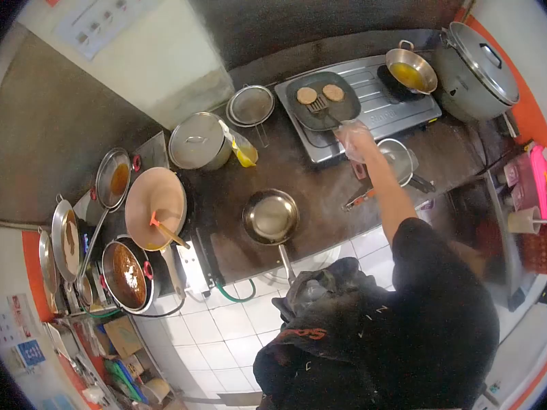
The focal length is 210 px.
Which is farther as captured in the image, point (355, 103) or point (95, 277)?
point (95, 277)

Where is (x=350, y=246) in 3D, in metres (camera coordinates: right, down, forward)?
(0.534, 0.289, 1.386)

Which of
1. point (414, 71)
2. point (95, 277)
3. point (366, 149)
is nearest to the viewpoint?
point (366, 149)

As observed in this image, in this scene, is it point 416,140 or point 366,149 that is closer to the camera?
point 366,149

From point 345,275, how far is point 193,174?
2.431 ft

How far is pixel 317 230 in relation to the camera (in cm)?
78.8

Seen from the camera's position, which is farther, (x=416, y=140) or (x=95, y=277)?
(x=95, y=277)

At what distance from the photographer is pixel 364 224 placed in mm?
780

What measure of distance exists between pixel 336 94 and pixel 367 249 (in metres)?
1.136

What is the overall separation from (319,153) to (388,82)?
48.8 centimetres

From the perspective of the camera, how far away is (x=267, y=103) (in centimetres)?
81.4

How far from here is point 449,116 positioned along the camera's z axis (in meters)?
0.680

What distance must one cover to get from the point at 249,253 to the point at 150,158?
27.77 inches

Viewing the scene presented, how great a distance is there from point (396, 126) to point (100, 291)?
1.812 metres

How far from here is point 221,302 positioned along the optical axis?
4.806ft

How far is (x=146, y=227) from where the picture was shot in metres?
0.785

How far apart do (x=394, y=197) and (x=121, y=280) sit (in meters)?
1.206

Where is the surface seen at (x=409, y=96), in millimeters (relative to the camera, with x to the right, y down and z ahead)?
(585, -470, 681)

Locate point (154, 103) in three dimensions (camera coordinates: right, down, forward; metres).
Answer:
(-0.531, -0.441, 0.743)

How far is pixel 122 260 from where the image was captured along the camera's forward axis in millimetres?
857

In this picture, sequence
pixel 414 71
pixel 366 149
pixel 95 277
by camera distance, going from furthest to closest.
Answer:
pixel 95 277, pixel 414 71, pixel 366 149

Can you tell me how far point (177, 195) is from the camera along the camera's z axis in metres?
0.748

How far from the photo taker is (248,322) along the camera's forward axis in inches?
56.10
